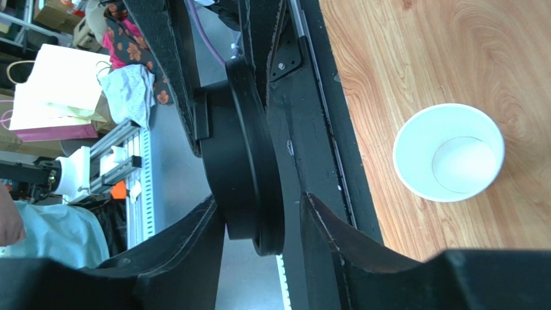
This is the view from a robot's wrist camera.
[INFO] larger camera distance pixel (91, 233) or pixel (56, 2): Pixel (56, 2).
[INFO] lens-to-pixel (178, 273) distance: 7cm.
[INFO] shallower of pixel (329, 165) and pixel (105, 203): Pixel (329, 165).
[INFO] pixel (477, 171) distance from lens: 35cm.
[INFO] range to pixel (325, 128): 49cm.
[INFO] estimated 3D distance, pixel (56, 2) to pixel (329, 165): 414cm.
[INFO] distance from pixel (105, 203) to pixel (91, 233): 10cm.
